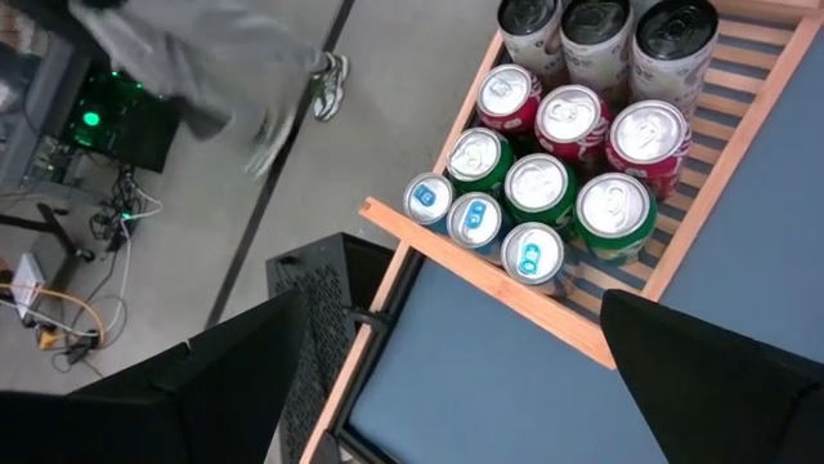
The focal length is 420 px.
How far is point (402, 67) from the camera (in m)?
1.531
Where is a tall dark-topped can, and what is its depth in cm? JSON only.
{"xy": [676, 32], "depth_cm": 31.0}
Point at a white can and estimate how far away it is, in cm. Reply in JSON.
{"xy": [596, 21], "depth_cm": 34.1}
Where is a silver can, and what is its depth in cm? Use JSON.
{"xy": [430, 192], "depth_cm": 39.6}
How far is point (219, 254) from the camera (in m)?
1.791
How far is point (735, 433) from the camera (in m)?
0.068
